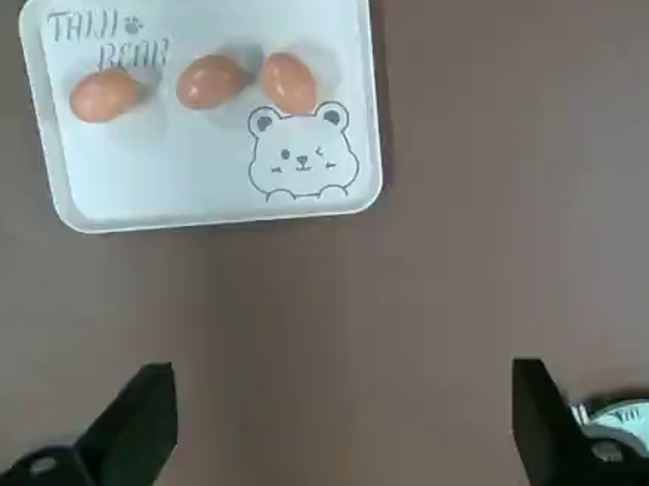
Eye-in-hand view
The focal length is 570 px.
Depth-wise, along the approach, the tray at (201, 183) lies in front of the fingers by 37.9 cm.
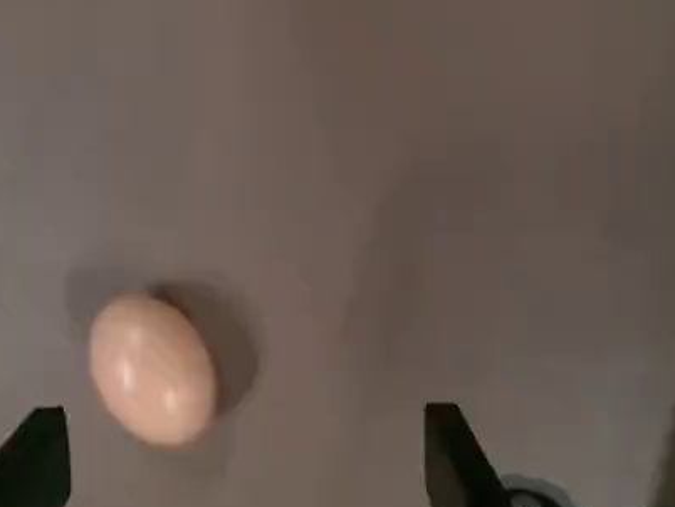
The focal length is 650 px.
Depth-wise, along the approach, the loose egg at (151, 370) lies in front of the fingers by 7.8 cm.
